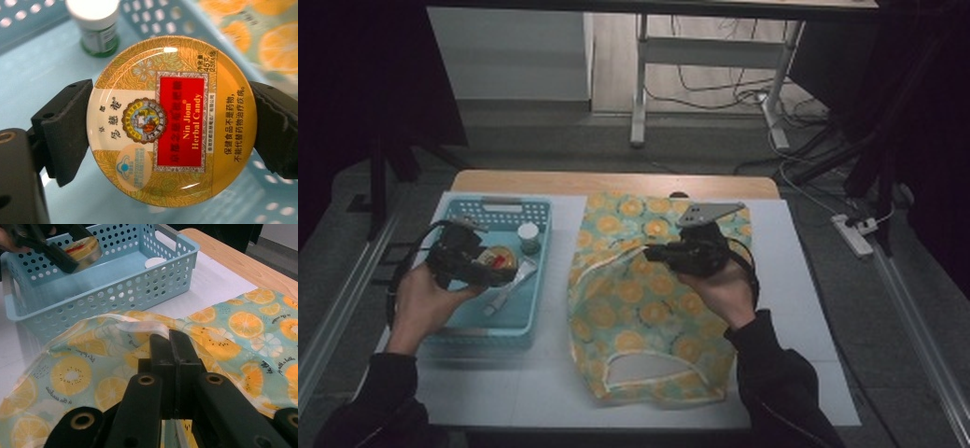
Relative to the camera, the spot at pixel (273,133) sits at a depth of 6.9 cm.
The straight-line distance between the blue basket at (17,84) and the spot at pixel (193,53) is 18.6 cm.
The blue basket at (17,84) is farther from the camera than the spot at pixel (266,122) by 12.3 cm.
